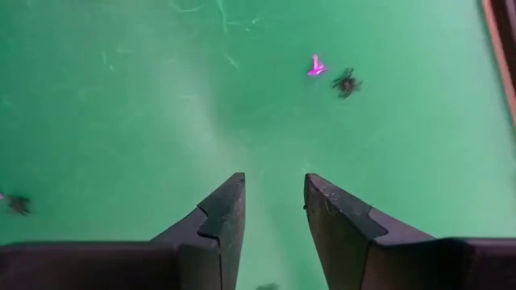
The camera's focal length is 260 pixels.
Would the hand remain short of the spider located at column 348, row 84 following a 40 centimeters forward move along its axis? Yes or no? No
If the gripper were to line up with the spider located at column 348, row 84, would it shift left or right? right
